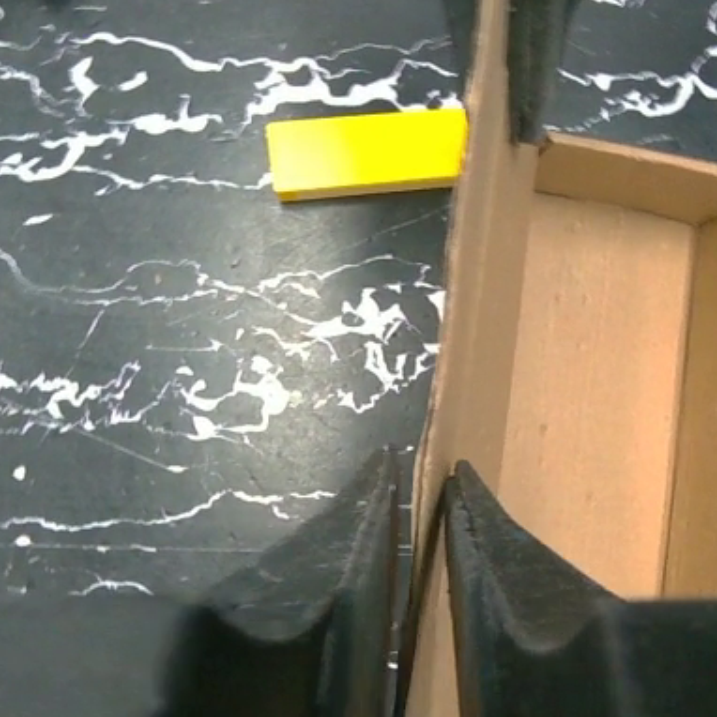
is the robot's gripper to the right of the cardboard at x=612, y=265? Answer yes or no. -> no
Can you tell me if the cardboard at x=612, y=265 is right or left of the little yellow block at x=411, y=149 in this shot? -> right
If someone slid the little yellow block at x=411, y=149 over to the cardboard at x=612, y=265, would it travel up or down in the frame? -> down
